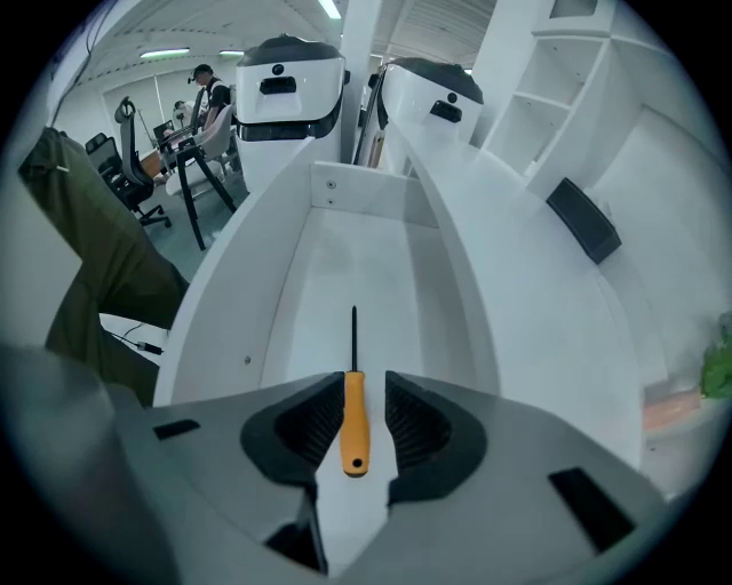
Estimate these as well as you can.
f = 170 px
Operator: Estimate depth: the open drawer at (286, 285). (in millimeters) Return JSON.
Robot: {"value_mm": 208}
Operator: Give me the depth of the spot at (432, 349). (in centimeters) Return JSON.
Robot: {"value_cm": 20}
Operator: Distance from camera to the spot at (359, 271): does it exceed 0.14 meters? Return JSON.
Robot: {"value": true}
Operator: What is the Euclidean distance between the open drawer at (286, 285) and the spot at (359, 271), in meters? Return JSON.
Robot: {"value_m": 0.10}
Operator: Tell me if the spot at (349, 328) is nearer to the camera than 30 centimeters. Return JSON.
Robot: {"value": true}
